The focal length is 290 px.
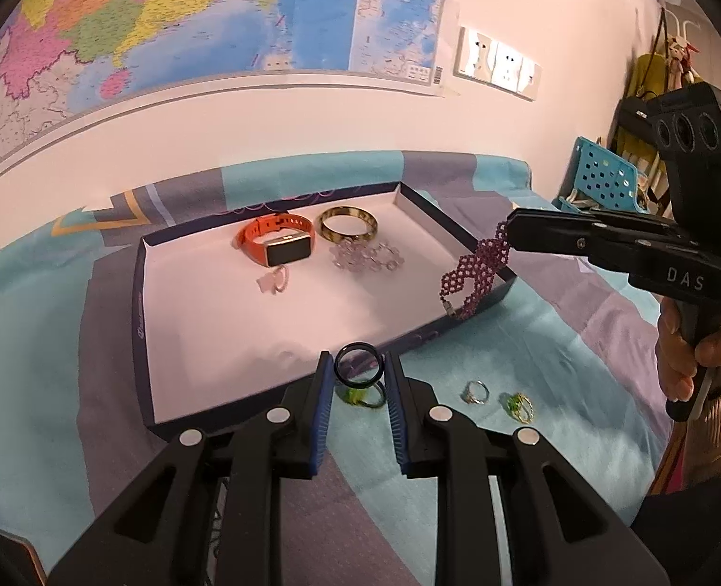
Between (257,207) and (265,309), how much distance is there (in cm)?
11.3

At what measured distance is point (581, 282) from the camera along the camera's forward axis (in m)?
0.30

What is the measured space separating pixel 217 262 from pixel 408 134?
1.078ft

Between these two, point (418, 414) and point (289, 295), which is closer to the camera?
point (418, 414)

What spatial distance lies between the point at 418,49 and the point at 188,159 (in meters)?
0.34

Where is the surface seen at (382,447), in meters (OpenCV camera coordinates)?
(0.013, 0.092, 0.156)

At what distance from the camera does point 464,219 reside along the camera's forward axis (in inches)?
13.97

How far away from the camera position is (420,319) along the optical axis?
0.23 metres

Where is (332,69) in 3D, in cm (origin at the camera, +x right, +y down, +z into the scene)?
(-3.3, -26.8, 27.4)

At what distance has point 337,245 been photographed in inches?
10.98

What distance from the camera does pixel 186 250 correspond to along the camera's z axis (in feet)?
0.80

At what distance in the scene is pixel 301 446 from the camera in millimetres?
71

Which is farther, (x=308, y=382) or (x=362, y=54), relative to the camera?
(x=362, y=54)

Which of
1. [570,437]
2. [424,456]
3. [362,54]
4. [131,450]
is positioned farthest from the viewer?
[362,54]

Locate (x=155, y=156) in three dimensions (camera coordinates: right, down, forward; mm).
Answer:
(-232, -153, 243)

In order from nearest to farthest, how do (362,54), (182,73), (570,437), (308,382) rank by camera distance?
(308,382) < (570,437) < (182,73) < (362,54)

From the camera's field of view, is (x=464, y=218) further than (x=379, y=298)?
Yes

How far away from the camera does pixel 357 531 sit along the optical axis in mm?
118

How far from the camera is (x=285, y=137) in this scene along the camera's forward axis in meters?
0.31

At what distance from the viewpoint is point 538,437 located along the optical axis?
0.206ft

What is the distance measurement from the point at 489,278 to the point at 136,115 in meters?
0.36

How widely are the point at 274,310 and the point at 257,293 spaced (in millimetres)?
24

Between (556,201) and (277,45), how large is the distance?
3.001ft
